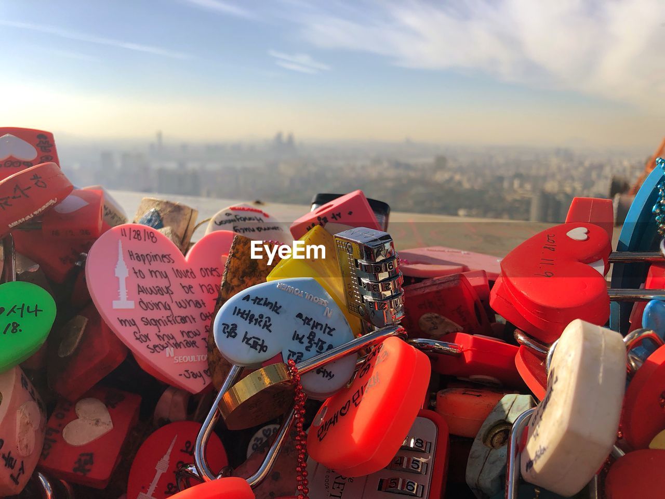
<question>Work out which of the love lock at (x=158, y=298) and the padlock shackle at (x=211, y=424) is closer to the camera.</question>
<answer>the padlock shackle</answer>
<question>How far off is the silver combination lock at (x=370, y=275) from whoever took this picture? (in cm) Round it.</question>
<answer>31 cm</answer>
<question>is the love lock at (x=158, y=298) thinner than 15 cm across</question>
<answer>yes</answer>
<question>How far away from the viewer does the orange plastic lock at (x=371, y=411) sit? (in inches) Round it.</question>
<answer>11 in</answer>
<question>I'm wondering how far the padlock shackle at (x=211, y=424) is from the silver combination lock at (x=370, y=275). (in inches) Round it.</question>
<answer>3 in</answer>
